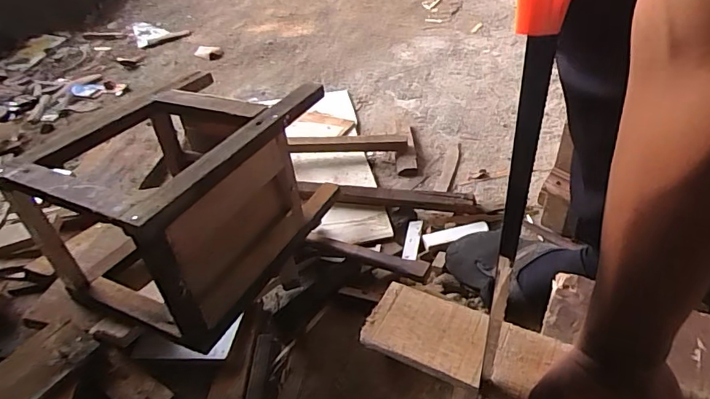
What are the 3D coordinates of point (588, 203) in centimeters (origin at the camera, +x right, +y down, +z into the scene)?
(29.4, 0.5, 57.6)

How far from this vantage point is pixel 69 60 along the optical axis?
1591 mm

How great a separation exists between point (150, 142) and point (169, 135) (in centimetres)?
42.3

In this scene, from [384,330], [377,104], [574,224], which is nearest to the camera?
[384,330]

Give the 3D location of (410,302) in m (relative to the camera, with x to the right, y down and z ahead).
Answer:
(0.052, 0.091, 0.434)

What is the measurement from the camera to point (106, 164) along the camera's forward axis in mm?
1063

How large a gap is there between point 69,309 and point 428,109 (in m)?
0.787

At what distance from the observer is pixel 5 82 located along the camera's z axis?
1485 millimetres

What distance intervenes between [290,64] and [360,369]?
0.997 metres

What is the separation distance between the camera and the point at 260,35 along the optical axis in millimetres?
1567

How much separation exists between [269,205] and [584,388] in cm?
46.1

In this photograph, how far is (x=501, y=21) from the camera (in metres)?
1.390

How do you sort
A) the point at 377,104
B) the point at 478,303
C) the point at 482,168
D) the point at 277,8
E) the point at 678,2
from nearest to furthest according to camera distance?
the point at 678,2, the point at 478,303, the point at 482,168, the point at 377,104, the point at 277,8

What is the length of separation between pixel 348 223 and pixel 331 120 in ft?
1.119

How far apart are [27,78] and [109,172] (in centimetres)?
72.9

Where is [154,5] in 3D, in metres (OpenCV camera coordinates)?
(-0.765, -0.755, 1.874)

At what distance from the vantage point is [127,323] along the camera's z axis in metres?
0.697

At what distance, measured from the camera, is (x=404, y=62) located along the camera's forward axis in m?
1.296

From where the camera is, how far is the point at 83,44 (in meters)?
1.650

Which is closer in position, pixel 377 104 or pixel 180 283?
pixel 180 283

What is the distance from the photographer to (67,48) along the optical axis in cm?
164.9

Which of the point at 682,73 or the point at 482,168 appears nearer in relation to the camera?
the point at 682,73
